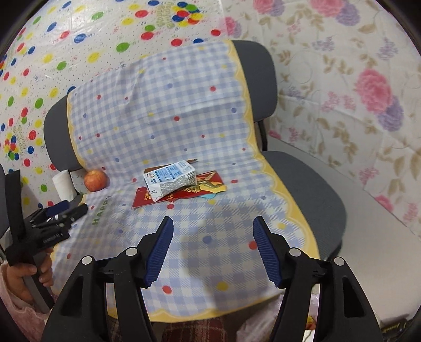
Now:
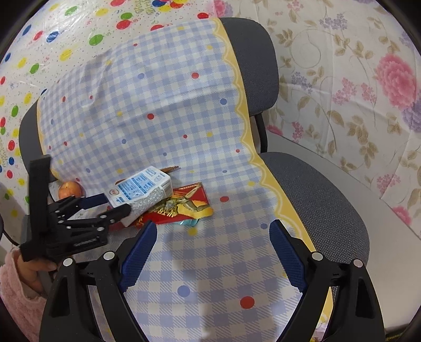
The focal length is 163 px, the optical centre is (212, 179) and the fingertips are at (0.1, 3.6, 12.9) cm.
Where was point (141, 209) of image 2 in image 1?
[168, 189]
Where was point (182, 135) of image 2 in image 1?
[200, 134]
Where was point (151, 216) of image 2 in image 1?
[179, 193]
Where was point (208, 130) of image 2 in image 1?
[221, 132]
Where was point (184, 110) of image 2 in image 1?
[203, 115]
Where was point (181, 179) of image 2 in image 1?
[199, 169]
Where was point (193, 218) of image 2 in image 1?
[212, 192]
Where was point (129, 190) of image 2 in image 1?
[162, 175]
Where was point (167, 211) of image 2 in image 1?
[192, 189]
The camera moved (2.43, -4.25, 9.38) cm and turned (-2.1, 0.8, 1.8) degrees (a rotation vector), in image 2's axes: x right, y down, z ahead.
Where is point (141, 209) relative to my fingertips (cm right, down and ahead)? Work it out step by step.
Match in image 1: (168, 189)
Lens distortion: too large to triangulate
Estimated depth ≈ 22.3 cm
Right of the camera ≈ -10.5 cm
Down from the camera ≈ 4.4 cm
Offset = (right, down, depth) − fingertips = (-10.5, 4.4, 22.3) − (0.1, 3.6, 12.9) = (-10.6, 0.8, 9.4) cm
Between the fingers? no
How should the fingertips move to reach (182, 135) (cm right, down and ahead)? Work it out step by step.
Match in image 1: (200, 134)
Lens distortion: too large to triangulate
Estimated depth ≈ 35.2 cm
Right of the camera ≈ -6.8 cm
Down from the camera ≈ -9.9 cm
Offset = (right, down, depth) − fingertips = (-6.8, -9.9, 35.2) − (0.1, 3.6, 12.9) = (-6.9, -13.5, 22.3) cm
Between the fingers? no
